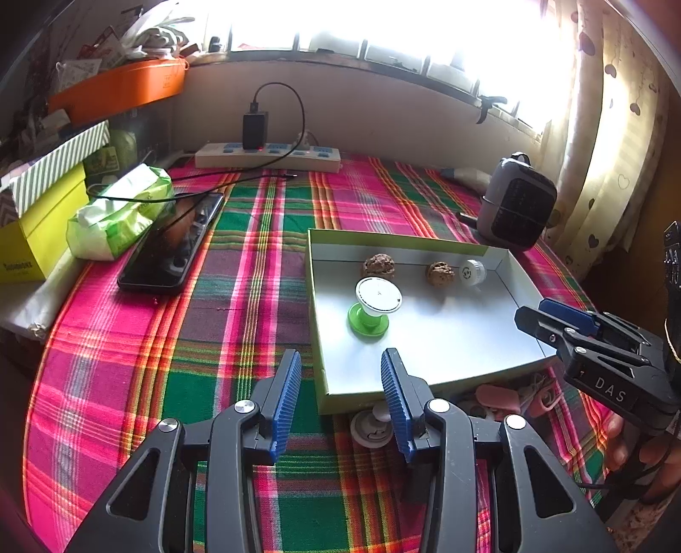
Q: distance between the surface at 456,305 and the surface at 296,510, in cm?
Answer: Roughly 21.8 cm.
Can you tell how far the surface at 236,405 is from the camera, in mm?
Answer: Roughly 77 mm.
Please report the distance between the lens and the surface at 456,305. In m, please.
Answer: Roughly 0.238 m.
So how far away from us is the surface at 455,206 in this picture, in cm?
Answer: Roughly 42.5 cm.
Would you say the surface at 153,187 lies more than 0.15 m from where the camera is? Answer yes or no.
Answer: Yes.
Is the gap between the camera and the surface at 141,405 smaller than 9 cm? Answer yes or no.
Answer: No.
